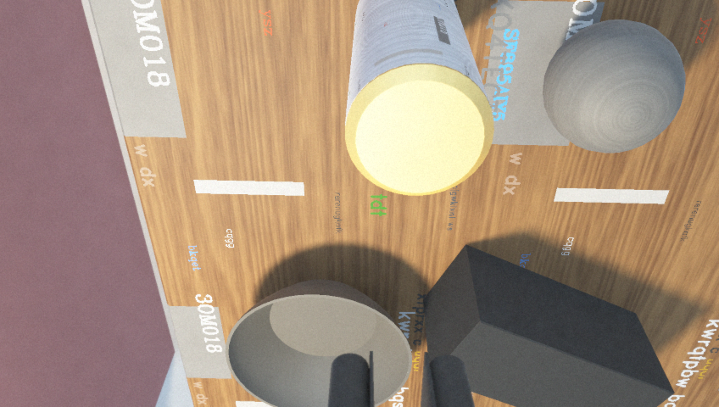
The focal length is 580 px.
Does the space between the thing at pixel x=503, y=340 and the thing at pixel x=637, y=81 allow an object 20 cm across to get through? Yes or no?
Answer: No
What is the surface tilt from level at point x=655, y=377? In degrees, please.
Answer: 90°
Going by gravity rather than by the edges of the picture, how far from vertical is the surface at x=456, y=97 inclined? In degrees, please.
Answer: 90°
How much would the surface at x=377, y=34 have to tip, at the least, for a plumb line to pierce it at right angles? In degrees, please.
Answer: 90°
